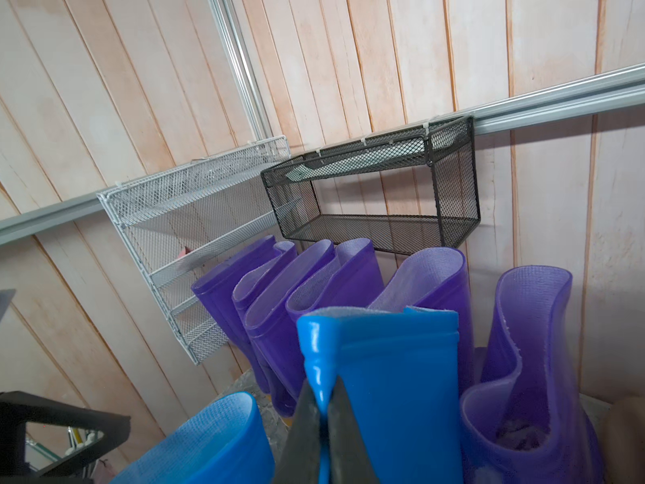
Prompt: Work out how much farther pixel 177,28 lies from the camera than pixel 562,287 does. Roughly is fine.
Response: 14 inches

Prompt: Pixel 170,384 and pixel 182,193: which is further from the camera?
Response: pixel 170,384

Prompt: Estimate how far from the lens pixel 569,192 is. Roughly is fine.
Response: 13 inches

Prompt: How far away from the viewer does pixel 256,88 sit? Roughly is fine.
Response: 25 inches

